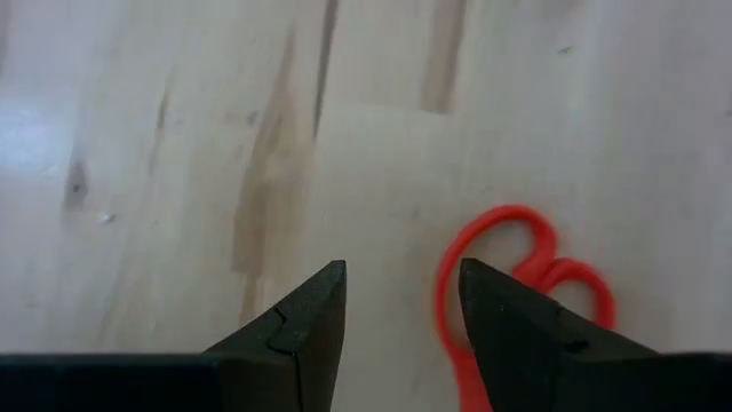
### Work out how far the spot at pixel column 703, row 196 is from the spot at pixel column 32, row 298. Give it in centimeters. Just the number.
22.7

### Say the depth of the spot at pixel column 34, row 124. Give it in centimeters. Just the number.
13.2

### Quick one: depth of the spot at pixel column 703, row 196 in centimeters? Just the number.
11.5

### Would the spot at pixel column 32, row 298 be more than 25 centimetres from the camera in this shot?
no

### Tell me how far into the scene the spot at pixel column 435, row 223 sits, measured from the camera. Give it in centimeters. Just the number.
12.1

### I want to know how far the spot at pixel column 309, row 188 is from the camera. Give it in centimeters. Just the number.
12.4

